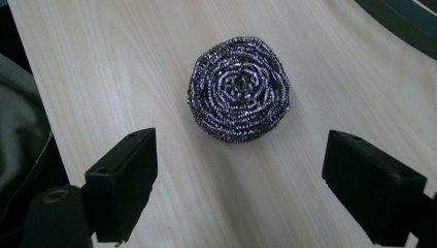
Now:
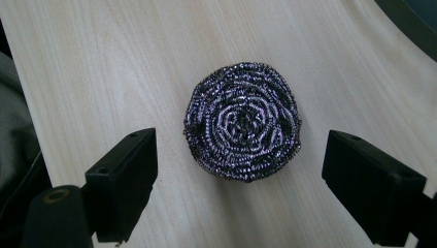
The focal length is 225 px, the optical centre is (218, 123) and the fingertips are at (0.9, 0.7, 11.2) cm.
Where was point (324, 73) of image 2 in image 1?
[307, 52]
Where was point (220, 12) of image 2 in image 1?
[213, 5]
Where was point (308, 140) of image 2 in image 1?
[298, 108]
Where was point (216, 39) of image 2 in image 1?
[211, 27]
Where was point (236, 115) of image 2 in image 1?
[233, 79]
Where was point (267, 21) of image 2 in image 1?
[255, 10]
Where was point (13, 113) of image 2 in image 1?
[17, 113]
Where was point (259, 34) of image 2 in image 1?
[248, 21]
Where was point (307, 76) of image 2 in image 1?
[292, 55]
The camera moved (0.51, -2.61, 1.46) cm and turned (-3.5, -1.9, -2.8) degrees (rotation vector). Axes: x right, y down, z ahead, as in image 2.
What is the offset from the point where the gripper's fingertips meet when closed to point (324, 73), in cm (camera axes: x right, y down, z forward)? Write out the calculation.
Match in image 1: (307, 52)
Lens distortion: small
Without the rotation = (307, 52) rotated by (3.5, 1.9, 2.8) degrees = (322, 40)
Disparity in y = 40 − 73 = -33 px
Pixels from centre = 40 − 123 = -83 px
Depth = (focal length × move down − pixels from centre × move ahead) / disparity = (225 × (-2.61) − (-83) × 1.46) / (-33) = (-587.25 − (-121.18)) / (-33) = -466.07 / (-33) = 14.1 cm
Right of the camera = (x − centre x) × depth / focal length = (324 − 218) × 14.1 / 225 = 6.6 cm
Down from the camera = (y − centre y) × depth / focal length = (73 − 123) × 14.1 / 225 = -3.1 cm
Offset = (right, down, depth) − fingertips = (6.6, -3.1, 14.1) − (0.9, 0.7, 11.2) = (5.7, -3.8, 2.9) cm
Is that point where the fingertips would close? no
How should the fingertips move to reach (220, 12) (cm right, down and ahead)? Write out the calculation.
Match in image 1: (213, 5)
Lens distortion: small
Without the rotation = (213, 5) rotated by (3.5, 1.9, 2.8) degrees = (227, -13)
Disparity in y = -13 − 12 = -25 px
Pixels from centre = -13 − 123 = -136 px
Depth = (focal length × move down − pixels from centre × move ahead) / disparity = (225 × (-2.61) − (-136) × 1.46) / (-25) = (-587.25 − (-198.56)) / (-25) = -388.69 / (-25) = 15.5 cm
Right of the camera = (x − centre x) × depth / focal length = (220 − 218) × 15.5 / 225 = 0.1 cm
Down from the camera = (y − centre y) × depth / focal length = (12 − 123) × 15.5 / 225 = -7.6 cm
Offset = (right, down, depth) − fingertips = (0.1, -7.6, 15.5) − (0.9, 0.7, 11.2) = (-0.8, -8.3, 4.3) cm
Is that point where the fingertips would close? no
